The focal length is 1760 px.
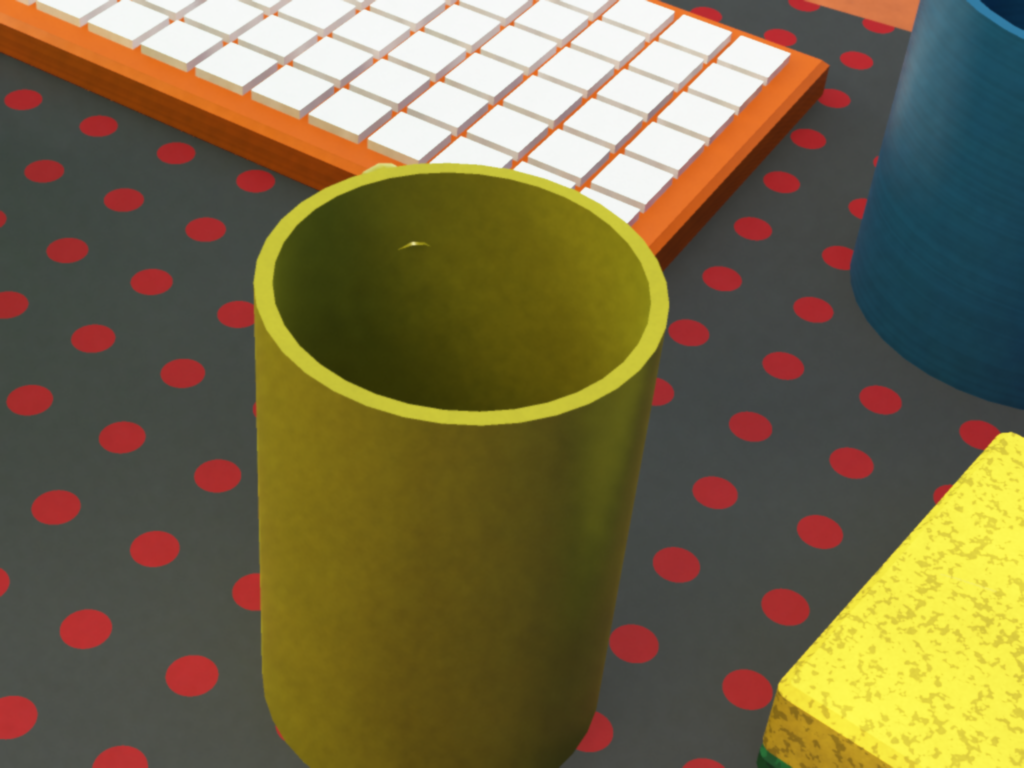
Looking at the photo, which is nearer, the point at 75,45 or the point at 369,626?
the point at 369,626

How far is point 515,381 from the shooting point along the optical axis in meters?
0.343

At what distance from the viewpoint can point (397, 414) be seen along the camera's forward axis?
265mm

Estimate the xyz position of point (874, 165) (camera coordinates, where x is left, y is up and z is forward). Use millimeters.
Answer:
(-104, 63, 504)

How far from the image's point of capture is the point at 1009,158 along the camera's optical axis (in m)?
0.392

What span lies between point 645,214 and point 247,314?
0.105 meters

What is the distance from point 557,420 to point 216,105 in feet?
0.782

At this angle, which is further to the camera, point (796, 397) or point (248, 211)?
point (248, 211)

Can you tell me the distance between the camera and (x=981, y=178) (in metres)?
0.400

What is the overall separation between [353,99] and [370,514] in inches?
8.67

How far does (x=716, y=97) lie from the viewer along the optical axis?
49.3 centimetres

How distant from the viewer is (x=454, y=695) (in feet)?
1.011

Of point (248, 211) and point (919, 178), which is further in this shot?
point (248, 211)

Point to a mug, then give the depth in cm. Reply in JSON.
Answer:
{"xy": [438, 516], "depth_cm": 27.8}

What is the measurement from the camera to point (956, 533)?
360 millimetres

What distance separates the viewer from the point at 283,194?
471 mm

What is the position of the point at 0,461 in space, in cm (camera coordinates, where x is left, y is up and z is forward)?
(11.3, -1.7, 39.0)

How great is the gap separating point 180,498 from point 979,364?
0.631ft
